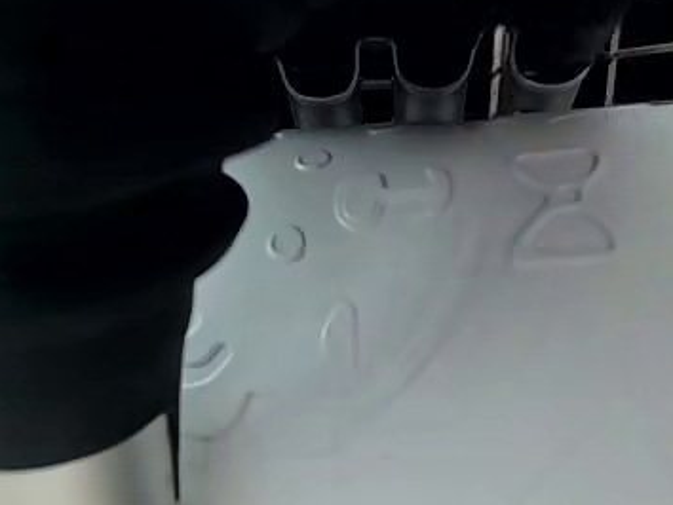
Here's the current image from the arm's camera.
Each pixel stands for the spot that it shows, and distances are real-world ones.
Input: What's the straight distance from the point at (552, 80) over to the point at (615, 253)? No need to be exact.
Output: 4 centimeters
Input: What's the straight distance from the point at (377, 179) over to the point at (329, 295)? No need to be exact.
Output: 2 centimeters
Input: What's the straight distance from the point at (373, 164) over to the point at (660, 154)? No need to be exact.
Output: 4 centimeters
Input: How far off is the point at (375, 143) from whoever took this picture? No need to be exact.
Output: 10 centimeters
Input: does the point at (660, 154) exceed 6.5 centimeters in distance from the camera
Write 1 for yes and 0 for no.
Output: 1
